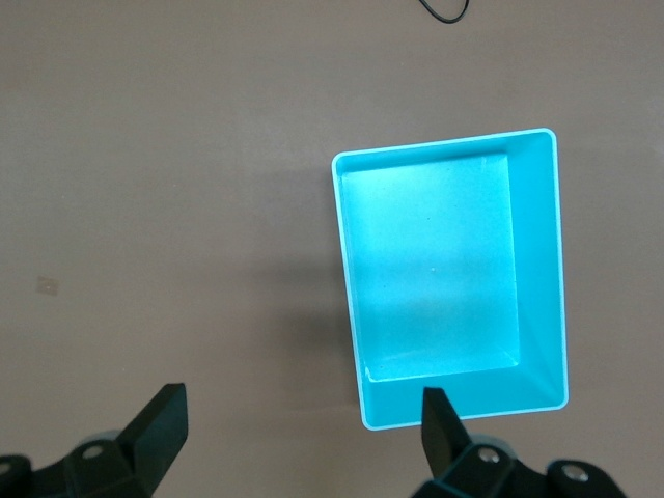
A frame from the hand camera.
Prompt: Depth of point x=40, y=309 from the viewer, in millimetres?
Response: It's roughly 556 millimetres from the lens.

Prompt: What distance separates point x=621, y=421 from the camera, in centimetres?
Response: 57.3 centimetres or so.

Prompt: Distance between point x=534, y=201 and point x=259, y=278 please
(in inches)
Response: Roughly 14.3 inches.

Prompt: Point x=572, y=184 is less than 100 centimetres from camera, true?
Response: Yes

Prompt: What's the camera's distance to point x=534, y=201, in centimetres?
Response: I'd estimate 47.7 centimetres.

